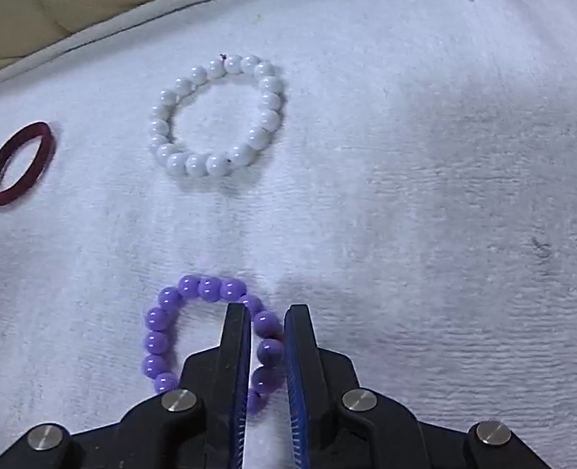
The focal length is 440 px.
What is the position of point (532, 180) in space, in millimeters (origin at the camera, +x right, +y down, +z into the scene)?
(88, -18, 138)

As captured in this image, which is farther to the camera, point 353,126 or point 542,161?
point 353,126

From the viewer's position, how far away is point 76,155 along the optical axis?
203 mm

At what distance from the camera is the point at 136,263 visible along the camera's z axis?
0.17 m

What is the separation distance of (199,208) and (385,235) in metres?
0.07

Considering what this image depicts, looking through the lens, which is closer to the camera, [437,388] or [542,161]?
[437,388]

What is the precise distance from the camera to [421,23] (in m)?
0.18

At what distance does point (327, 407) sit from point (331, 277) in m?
0.07

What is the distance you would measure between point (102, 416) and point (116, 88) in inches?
6.78

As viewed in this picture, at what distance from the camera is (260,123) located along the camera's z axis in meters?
0.17

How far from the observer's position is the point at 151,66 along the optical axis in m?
0.22

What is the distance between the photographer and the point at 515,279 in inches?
4.94

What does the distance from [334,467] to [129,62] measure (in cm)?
23.8

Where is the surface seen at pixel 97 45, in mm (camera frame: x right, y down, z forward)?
(-127, -126, 252)

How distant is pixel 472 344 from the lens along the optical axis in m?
0.12

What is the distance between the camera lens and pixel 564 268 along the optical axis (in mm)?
121

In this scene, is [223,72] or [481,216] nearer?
[481,216]

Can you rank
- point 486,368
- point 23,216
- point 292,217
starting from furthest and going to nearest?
point 23,216 > point 292,217 > point 486,368

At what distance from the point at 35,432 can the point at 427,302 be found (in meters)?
0.11

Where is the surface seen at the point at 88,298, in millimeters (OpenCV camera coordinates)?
(-82, 27, 165)

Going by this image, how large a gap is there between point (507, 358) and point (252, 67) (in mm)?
159

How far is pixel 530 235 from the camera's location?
0.13 m

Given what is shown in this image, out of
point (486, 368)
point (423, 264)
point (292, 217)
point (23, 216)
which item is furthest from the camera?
point (23, 216)
